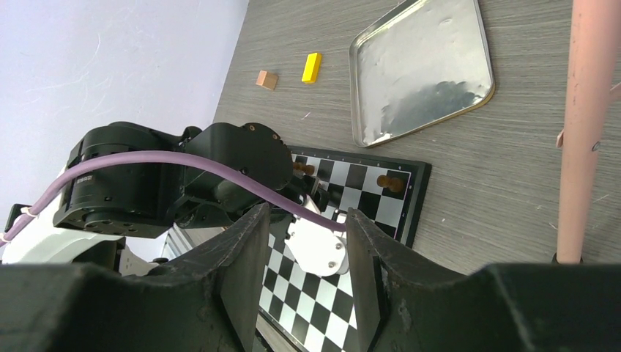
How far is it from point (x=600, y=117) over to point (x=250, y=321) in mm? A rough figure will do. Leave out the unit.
161
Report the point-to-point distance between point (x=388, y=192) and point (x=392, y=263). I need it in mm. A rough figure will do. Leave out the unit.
306
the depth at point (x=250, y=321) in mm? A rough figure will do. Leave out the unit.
108
